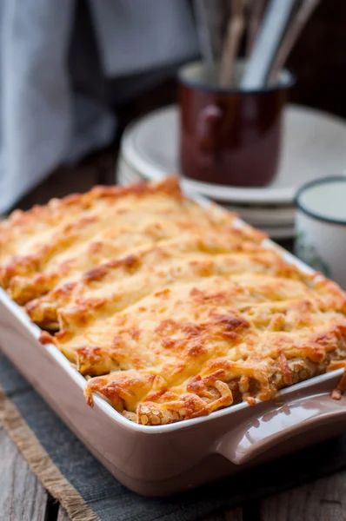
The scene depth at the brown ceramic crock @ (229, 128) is eighty-six centimetres.
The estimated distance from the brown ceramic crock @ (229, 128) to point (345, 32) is eighteen centimetres.
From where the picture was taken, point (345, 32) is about ninety-seven centimetres away.
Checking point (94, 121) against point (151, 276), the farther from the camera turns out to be point (94, 121).
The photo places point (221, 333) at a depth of sixty-two centimetres.
